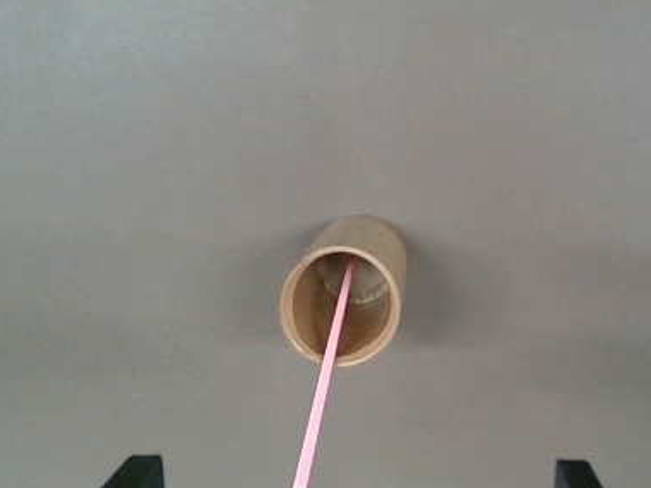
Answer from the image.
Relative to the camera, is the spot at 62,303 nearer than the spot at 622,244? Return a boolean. False
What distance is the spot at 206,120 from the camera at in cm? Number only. 55.0
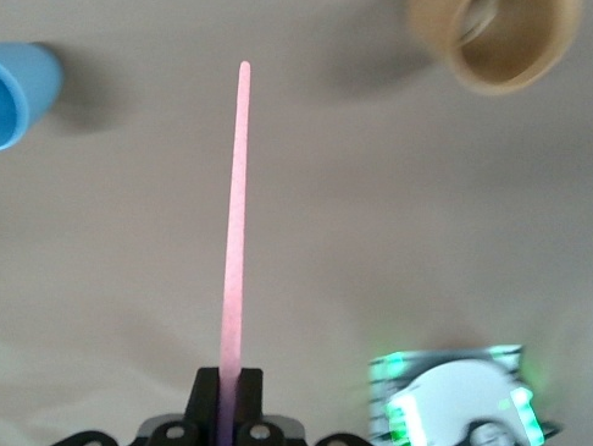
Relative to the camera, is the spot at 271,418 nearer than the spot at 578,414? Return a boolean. True
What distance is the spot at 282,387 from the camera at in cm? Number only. 67.5
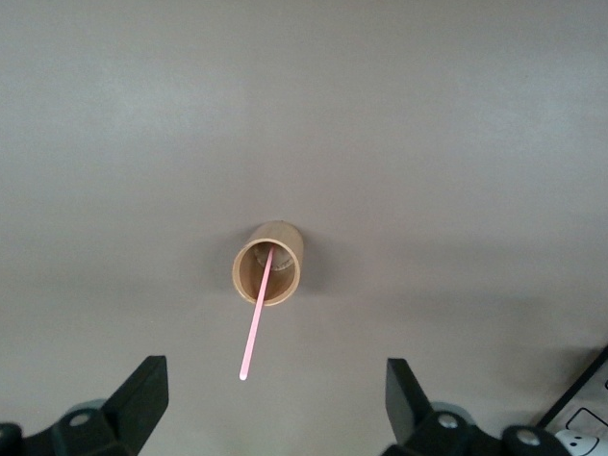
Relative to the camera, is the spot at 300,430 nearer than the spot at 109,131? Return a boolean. False
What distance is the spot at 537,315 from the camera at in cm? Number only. 56.0
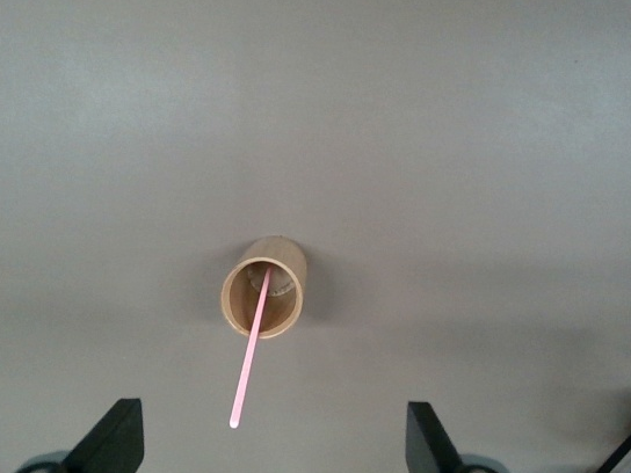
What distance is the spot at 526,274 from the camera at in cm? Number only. 54.8
